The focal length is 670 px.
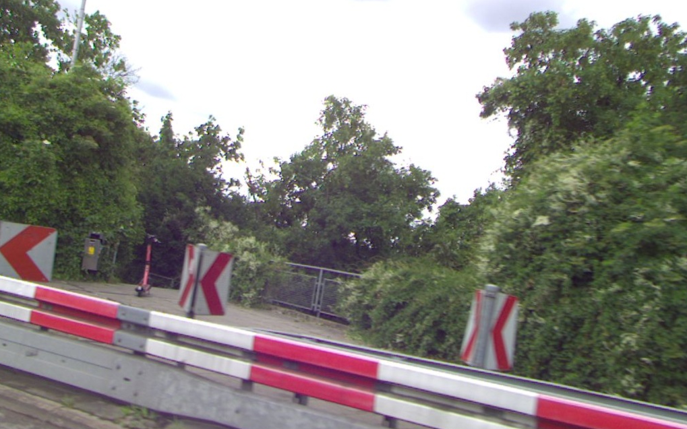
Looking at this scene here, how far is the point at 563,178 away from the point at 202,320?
19.7 feet

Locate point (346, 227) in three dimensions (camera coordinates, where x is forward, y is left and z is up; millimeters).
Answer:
(24517, -49, -500)

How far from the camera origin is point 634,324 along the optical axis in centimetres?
797

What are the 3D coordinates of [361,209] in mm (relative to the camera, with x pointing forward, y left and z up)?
(25076, -606, 180)

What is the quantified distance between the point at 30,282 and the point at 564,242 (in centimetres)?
648

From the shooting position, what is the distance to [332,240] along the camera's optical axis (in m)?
26.8

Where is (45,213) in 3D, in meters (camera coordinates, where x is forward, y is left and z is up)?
(14.28, 6.63, 0.01)

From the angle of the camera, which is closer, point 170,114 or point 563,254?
point 563,254

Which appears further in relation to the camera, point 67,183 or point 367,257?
point 367,257

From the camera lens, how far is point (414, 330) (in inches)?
441

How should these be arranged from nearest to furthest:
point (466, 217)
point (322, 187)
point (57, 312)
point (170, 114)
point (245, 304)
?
point (57, 312) < point (245, 304) < point (170, 114) < point (322, 187) < point (466, 217)

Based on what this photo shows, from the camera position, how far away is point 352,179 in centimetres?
2460

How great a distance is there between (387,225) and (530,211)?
49.4 feet

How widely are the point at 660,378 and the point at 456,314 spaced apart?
342 cm

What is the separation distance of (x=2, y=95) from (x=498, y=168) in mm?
20649

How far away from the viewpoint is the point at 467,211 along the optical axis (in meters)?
36.6

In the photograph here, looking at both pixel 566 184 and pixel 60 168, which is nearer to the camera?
pixel 566 184

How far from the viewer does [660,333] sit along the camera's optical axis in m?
7.81

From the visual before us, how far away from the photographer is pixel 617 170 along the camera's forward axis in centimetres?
894

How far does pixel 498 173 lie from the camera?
29480 mm

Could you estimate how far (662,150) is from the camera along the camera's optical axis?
9.43 metres

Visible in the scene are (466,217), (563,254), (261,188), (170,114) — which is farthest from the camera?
(466,217)

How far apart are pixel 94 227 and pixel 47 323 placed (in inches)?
431
